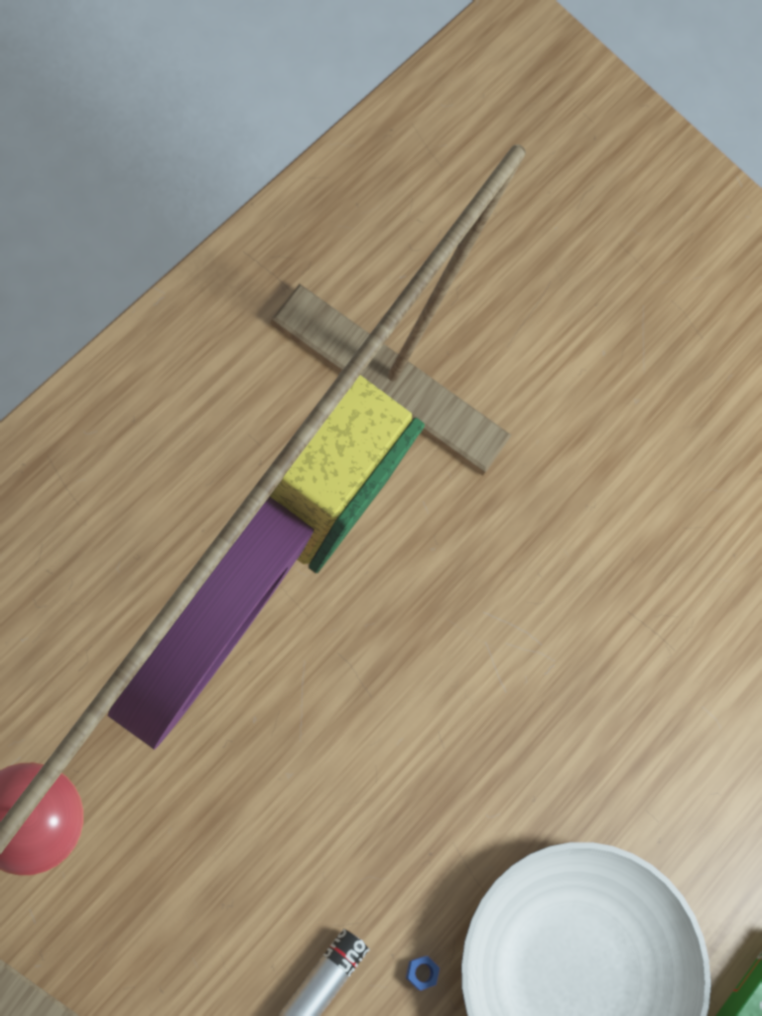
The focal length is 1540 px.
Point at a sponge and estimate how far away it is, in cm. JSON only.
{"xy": [346, 467], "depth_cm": 63.4}
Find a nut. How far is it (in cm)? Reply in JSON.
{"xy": [433, 973], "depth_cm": 85.0}
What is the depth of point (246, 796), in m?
0.864
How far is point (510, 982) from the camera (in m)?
0.860
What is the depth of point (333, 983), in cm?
82.9
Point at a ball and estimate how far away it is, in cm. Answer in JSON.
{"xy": [43, 824], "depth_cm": 57.3}
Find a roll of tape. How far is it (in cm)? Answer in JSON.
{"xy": [211, 624], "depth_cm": 60.1}
